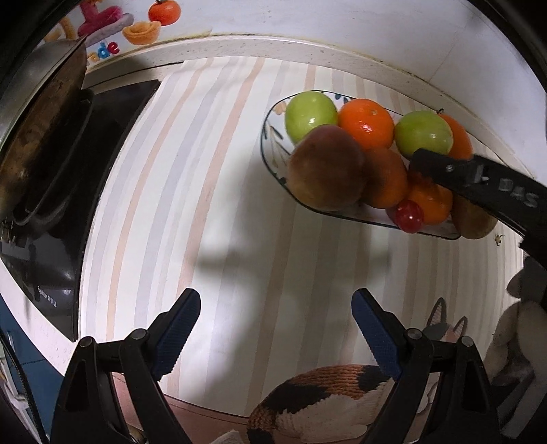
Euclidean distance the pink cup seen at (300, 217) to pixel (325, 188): pink cup not visible
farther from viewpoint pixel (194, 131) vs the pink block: not in the image
